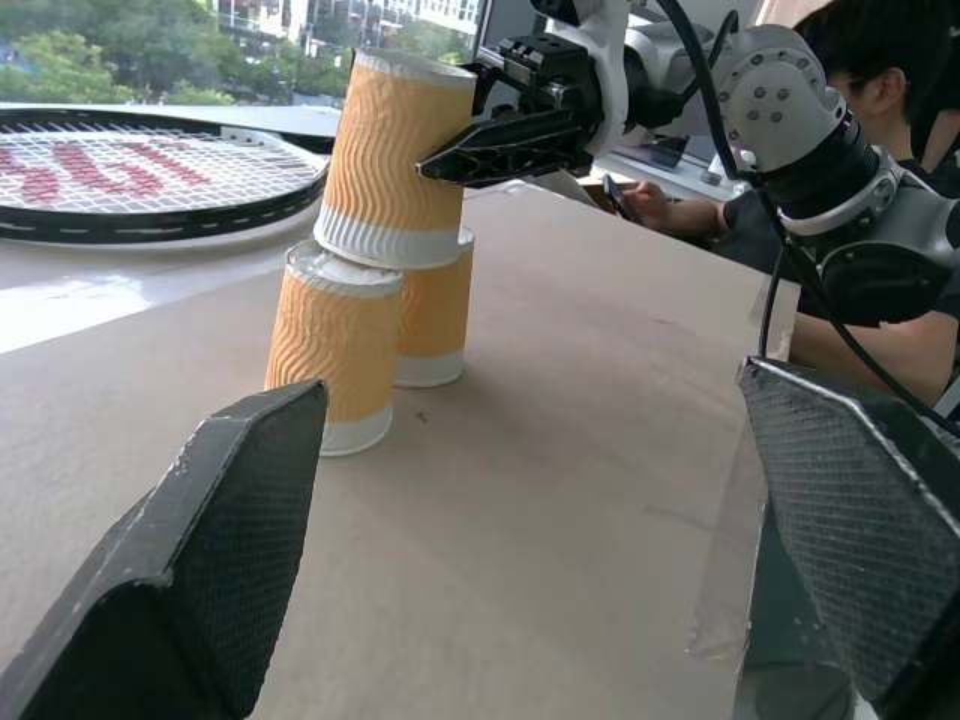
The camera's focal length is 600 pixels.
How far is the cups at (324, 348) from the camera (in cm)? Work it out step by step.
Physical span: about 5.4 cm
Endpoints: (270, 344), (397, 355)
Apparent span = sqrt((397 - 270)^2 + (355 - 344)^2) = 127 px
Depth = focal length * physical span / apparent span = 600 * 5.4 / 127 = 25.5 cm
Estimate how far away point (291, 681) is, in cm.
16.5
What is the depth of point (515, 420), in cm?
31.1
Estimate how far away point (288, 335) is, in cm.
24.1
